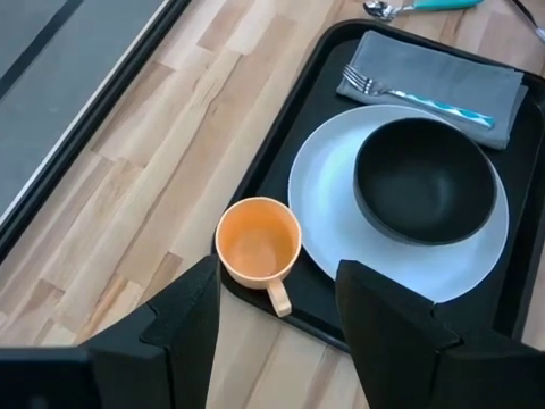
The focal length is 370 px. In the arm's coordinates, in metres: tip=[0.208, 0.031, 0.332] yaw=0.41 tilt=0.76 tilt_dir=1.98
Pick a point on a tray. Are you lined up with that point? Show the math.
Tray: at (493, 307)
Spot straight below the gripper: (255, 341)
Error right in the image ≈ 0.276 m
Error up in the image ≈ 0.034 m
Image right, in the arm's axes = (cos(yaw), sin(yaw)) = (cos(0.41), sin(0.41)) = (0.917, 0.399)
Image up, in the arm's axes = (-sin(yaw), cos(yaw)) = (-0.399, 0.917)
Move = error right × image right + error up × image up = 0.276 × (0.917, 0.399) + 0.034 × (-0.399, 0.917) = (0.240, 0.141) m
Goal = tip + move = (0.208, 0.031) + (0.240, 0.141) = (0.448, 0.172) m
Length of the move = √(0.240² + 0.141²) = 0.278 m
Lined up (within 0.02 m)? 0.278 ≥ 0.02, so no
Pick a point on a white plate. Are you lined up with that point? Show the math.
White plate: at (437, 270)
Spot straight below the gripper: (255, 341)
Error right in the image ≈ 0.218 m
Error up in the image ≈ 0.077 m
Image right, in the arm's axes = (cos(yaw), sin(yaw)) = (cos(0.41), sin(0.41)) = (0.917, 0.399)
Image up, in the arm's axes = (-sin(yaw), cos(yaw)) = (-0.399, 0.917)
Move = error right × image right + error up × image up = 0.218 × (0.917, 0.399) + 0.077 × (-0.399, 0.917) = (0.169, 0.158) m
Goal = tip + move = (0.208, 0.031) + (0.169, 0.158) = (0.377, 0.189) m
Length of the move = √(0.169² + 0.158²) = 0.231 m
Lined up (within 0.02 m)? 0.231 ≥ 0.02, so no
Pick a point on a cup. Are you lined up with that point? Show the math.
Cup: at (258, 238)
Spot straight below the gripper: (255, 341)
Error right in the image ≈ 0.005 m
Error up in the image ≈ 0.114 m
Image right, in the arm's axes = (cos(yaw), sin(yaw)) = (cos(0.41), sin(0.41)) = (0.917, 0.399)
Image up, in the arm's axes = (-sin(yaw), cos(yaw)) = (-0.399, 0.917)
Move = error right × image right + error up × image up = 0.005 × (0.917, 0.399) + 0.114 × (-0.399, 0.917) = (-0.041, 0.107) m
Goal = tip + move = (0.208, 0.031) + (-0.041, 0.107) = (0.167, 0.138) m
Length of the move = √((-0.041)² + 0.107²) = 0.115 m
Lined up (within 0.02 m)? 0.115 ≥ 0.02, so no
